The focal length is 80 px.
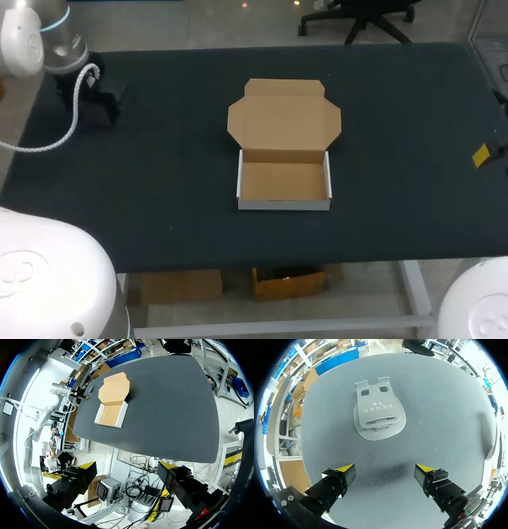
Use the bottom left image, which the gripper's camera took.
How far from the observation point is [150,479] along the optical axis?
35.57 inches

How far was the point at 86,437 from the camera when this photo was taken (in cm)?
61.0

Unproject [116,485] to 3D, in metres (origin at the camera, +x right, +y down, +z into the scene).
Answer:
(-0.164, 0.708, 1.004)

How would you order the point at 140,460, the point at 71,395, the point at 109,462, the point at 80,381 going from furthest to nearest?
the point at 80,381, the point at 109,462, the point at 140,460, the point at 71,395

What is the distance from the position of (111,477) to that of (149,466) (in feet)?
2.13

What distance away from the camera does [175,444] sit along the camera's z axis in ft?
0.93

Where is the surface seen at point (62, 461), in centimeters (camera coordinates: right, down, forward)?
(-198.7, 84.5, 186.1)

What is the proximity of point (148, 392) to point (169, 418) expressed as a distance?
18.5 centimetres

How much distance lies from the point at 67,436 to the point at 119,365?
2454mm

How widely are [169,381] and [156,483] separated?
104.7cm

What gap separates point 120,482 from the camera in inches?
43.72

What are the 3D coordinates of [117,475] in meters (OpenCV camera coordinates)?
(-0.149, 0.642, 1.157)

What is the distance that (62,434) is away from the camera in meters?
1.14

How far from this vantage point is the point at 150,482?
890 millimetres

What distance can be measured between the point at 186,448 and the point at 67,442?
8.914ft

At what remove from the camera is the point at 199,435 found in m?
0.24

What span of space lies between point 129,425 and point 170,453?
231 millimetres

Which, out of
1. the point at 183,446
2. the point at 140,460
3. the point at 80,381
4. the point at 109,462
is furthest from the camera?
the point at 80,381

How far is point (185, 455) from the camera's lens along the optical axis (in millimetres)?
255

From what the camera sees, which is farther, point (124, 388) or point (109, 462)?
point (109, 462)

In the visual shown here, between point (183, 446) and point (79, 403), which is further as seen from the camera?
point (79, 403)

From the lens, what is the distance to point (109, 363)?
195.0 cm

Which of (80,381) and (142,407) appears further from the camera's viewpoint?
(80,381)
